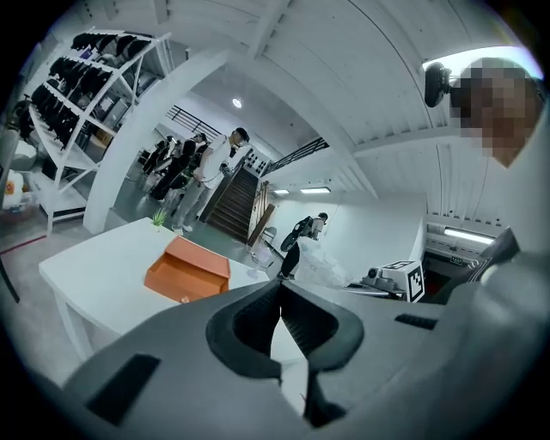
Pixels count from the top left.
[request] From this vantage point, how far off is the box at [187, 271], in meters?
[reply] It's roughly 0.381 meters from the lens.
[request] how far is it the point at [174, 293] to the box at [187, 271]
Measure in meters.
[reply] I get 0.100 meters.
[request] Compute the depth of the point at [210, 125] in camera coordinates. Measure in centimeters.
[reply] The camera is 540.0 centimeters from the point at [210, 125].
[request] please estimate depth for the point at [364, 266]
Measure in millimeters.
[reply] 1995 millimeters or so.
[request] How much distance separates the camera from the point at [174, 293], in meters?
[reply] Around 0.288 meters.
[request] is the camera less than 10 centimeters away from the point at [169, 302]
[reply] No
